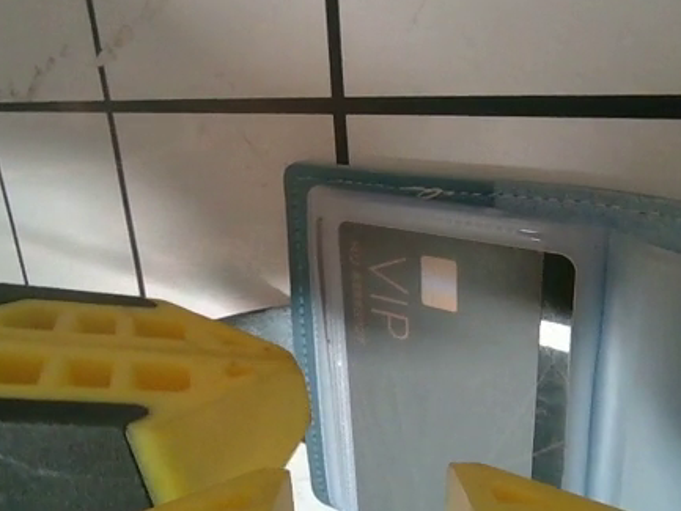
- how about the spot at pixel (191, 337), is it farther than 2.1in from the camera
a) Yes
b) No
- a)
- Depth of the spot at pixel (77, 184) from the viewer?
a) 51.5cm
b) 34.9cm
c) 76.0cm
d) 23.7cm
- d)
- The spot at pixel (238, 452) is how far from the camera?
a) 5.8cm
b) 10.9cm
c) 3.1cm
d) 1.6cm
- b)
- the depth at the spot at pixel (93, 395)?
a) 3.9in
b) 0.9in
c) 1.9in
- a)
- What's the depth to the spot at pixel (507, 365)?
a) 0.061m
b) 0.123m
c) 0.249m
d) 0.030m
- b)
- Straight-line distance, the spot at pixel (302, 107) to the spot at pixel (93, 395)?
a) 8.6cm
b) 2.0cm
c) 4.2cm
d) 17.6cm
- a)
